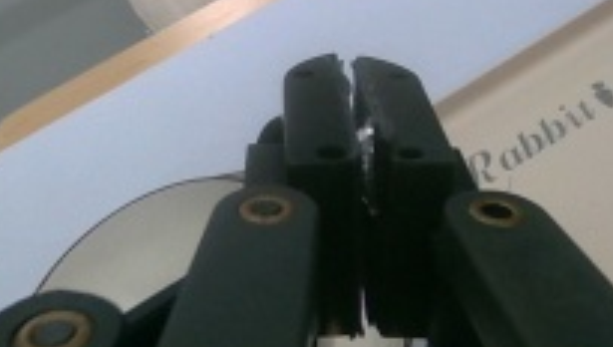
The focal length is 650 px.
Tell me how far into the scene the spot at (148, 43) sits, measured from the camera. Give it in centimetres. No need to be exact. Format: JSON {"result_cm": 59}
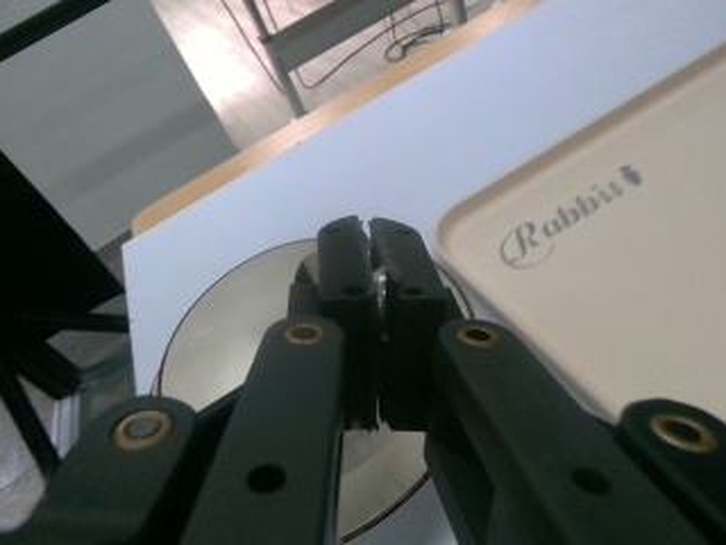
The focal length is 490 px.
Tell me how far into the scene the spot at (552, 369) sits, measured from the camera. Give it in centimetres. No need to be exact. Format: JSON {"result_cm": 24}
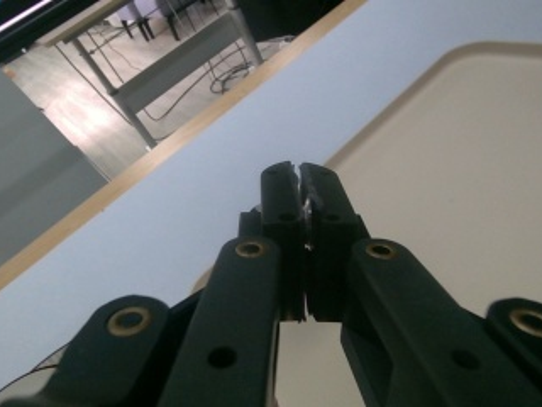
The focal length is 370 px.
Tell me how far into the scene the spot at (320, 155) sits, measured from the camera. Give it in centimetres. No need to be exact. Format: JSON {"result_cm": 36}
